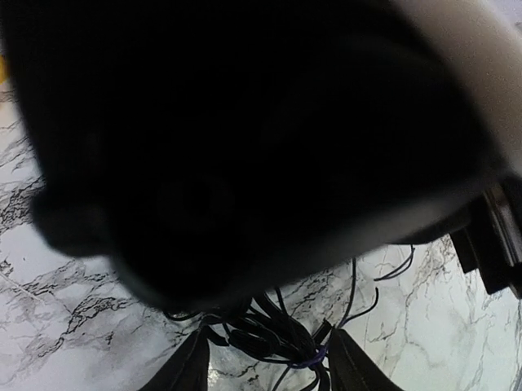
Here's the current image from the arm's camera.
- the marble located at (77, 333) depth from viewpoint: 118 millimetres
- claw alignment to the marble located at (77, 333): left 108 millimetres; down 30 millimetres
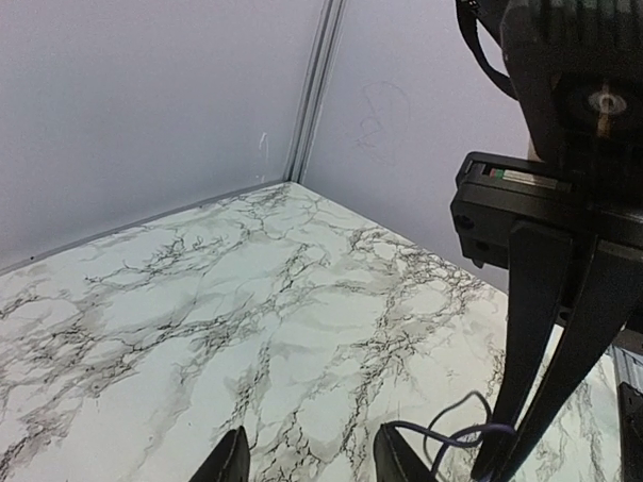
- the marble depth from viewpoint: 388 millimetres
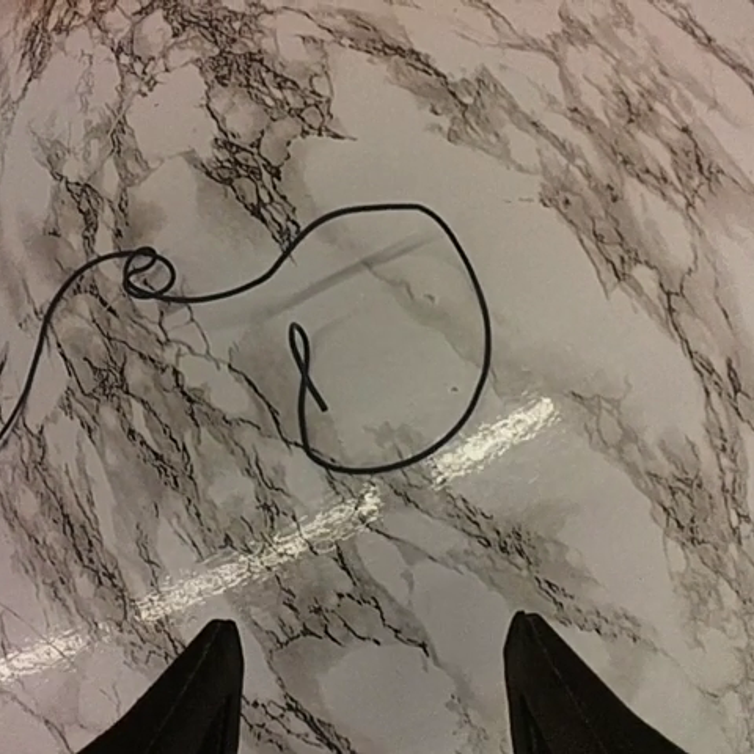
- the marble depth from viewpoint: 172 millimetres
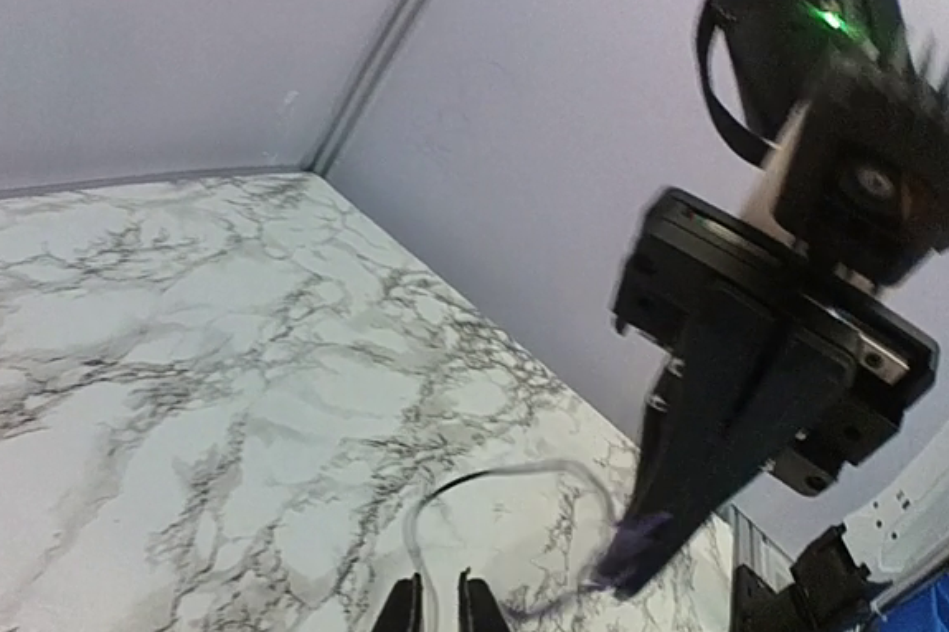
- the marble depth from viewpoint: 330 millimetres
